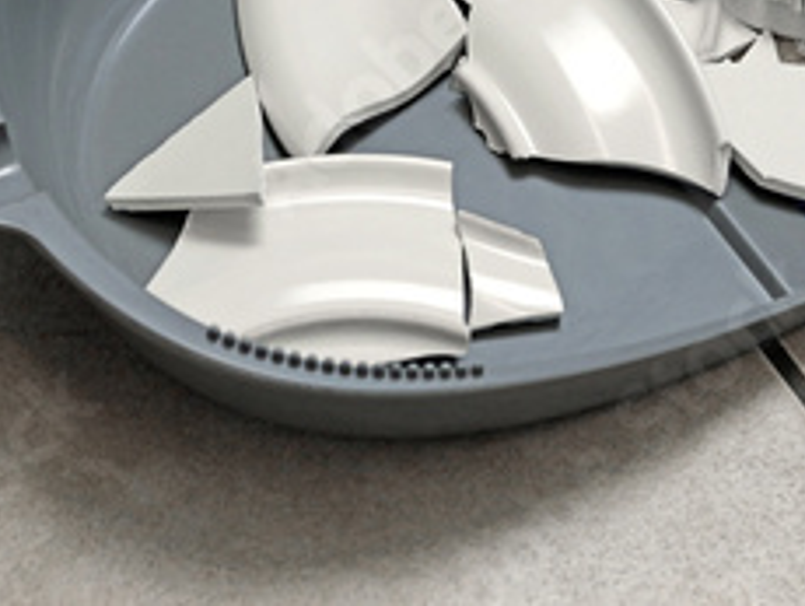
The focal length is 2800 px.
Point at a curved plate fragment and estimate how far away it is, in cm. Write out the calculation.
Location: (330, 260)
Endpoints: (159, 267), (460, 257)
Size in the image = √((460 − 159)² + (267 − 257)²) = 301 px
Actual size ≈ 7.5 cm
Depth = focal length × actual size ÷ size in the image = 2800 × 7.5 ÷ 301 = 69.8 cm
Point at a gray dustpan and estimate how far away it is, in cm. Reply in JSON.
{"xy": [166, 47], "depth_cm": 75.1}
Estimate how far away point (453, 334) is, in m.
0.690
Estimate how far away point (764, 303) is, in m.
0.708
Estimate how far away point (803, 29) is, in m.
0.758
